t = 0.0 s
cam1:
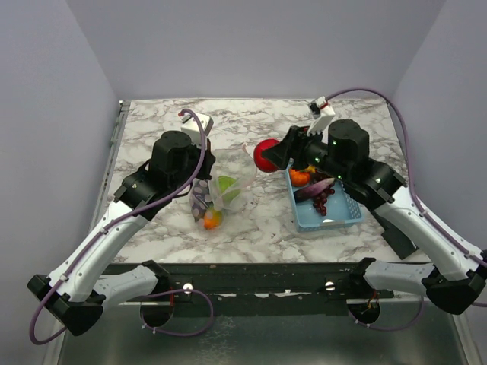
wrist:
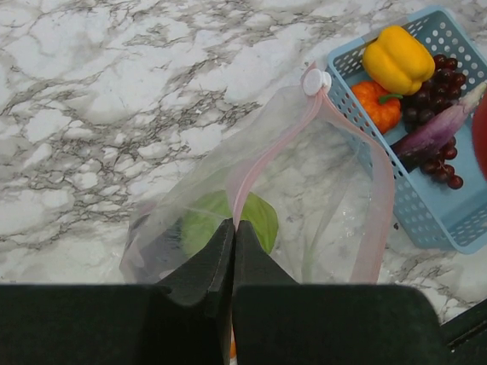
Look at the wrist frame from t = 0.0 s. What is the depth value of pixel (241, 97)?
About 48.9 cm.

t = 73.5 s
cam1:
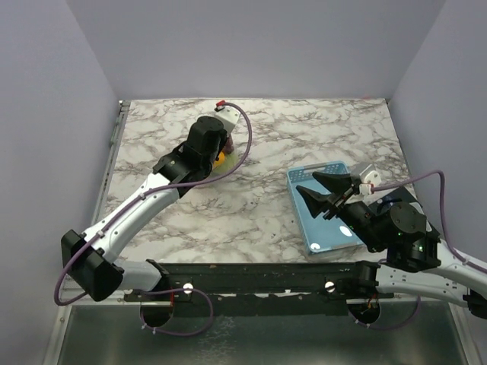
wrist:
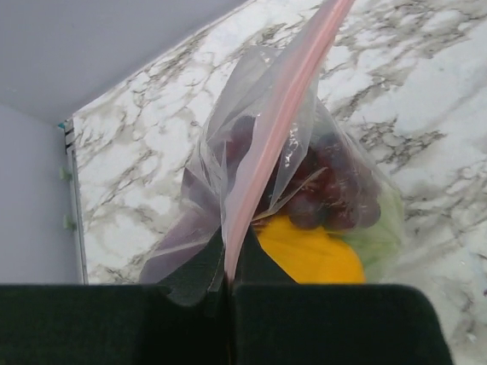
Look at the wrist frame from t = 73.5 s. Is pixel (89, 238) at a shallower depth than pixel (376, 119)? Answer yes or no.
No.

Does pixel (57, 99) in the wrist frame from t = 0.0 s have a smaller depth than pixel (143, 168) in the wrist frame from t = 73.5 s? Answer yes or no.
Yes.

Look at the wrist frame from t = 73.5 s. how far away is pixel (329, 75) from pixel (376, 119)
About 9.2 cm.

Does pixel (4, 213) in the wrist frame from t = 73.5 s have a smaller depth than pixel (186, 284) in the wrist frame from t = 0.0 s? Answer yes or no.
No.

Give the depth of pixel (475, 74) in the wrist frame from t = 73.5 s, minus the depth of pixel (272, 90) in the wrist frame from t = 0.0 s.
-12.9 cm.

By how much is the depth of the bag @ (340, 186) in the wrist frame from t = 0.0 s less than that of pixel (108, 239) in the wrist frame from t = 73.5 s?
7.3 cm.

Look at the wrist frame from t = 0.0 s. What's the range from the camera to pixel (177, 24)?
About 51.1 cm.

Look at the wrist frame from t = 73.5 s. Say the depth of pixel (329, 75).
About 44.5 cm.

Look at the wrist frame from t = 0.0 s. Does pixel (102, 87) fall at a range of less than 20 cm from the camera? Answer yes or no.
No.

